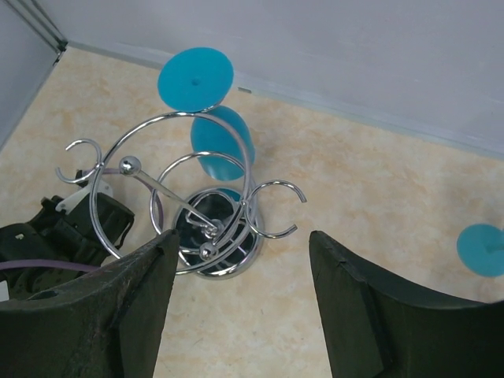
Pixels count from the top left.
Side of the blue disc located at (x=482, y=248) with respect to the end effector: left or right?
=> Right.
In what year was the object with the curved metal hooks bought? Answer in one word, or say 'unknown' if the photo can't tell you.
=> Unknown
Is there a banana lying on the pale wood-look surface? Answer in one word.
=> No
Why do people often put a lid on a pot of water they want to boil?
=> A lid traps heat, so the water boils sooner.
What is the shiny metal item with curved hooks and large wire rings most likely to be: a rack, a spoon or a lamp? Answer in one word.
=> Rack
